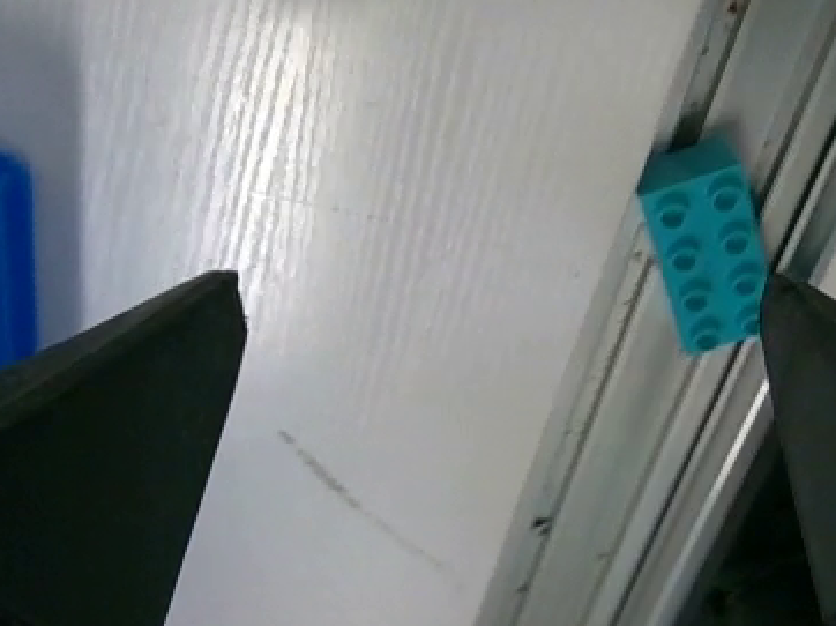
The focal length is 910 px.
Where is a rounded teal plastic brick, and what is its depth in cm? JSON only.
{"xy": [691, 190], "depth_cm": 26.4}
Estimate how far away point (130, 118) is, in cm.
23.6
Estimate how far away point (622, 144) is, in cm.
25.7
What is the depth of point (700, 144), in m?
0.277
